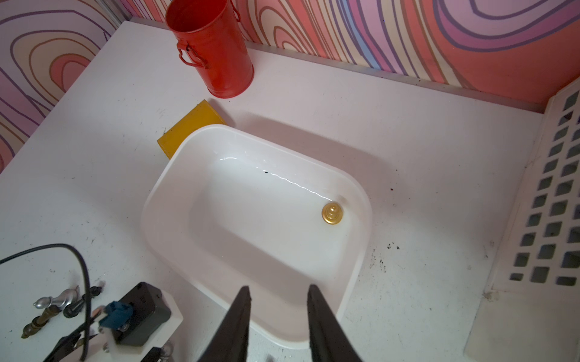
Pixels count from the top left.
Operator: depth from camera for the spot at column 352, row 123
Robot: about 30.9 centimeters
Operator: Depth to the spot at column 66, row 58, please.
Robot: about 49.0 centimeters
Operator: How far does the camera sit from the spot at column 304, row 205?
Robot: about 27.8 centimeters
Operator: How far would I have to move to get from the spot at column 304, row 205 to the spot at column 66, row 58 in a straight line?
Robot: about 66.7 centimeters
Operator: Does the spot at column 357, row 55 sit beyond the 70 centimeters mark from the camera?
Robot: no
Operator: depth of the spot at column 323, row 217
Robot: about 26.3 centimeters
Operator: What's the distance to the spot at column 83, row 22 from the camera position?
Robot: about 49.6 centimeters
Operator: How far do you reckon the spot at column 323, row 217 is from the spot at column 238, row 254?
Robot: about 12.4 centimeters
